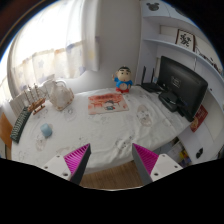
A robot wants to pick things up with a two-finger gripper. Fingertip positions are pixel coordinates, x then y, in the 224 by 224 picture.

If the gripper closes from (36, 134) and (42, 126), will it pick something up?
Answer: No

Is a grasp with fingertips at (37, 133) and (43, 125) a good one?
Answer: No

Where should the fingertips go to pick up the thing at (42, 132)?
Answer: [[41, 134], [50, 126]]

